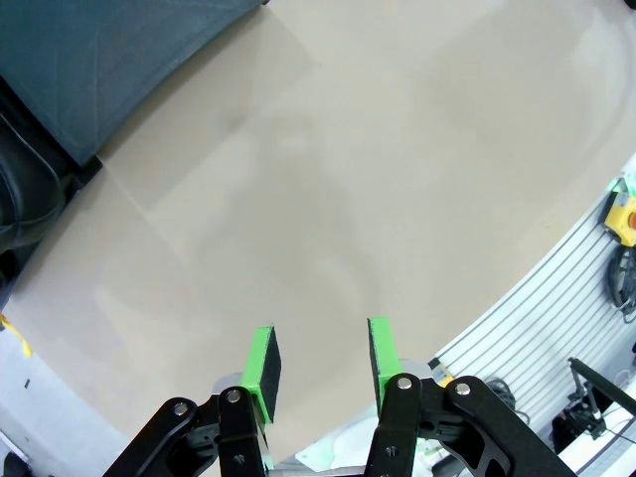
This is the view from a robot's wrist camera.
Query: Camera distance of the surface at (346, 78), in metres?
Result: 0.318 metres
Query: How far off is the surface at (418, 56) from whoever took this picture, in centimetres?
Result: 31.8 centimetres
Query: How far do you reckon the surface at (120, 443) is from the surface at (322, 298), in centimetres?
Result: 180.2 centimetres
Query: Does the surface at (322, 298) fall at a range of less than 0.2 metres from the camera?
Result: No
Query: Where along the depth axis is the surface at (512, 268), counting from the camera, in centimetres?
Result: 38.8 centimetres
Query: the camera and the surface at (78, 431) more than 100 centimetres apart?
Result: Yes
